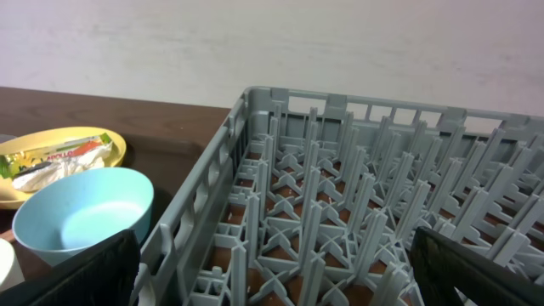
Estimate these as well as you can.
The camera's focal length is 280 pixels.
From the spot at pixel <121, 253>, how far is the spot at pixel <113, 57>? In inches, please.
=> approx 24.4 inches
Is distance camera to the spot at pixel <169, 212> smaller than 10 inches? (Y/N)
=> Y
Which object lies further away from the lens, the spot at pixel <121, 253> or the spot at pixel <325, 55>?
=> The spot at pixel <325, 55> sits farther back.
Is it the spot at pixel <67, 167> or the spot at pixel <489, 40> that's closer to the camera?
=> That would be the spot at pixel <67, 167>.
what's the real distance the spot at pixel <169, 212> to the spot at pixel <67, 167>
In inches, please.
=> I get 9.8 inches.
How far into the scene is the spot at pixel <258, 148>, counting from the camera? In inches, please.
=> Somewhere near 17.9 inches.
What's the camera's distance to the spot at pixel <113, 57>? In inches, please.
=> I'd estimate 23.0 inches.
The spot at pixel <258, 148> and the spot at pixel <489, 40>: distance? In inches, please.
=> Estimated: 18.5 inches.
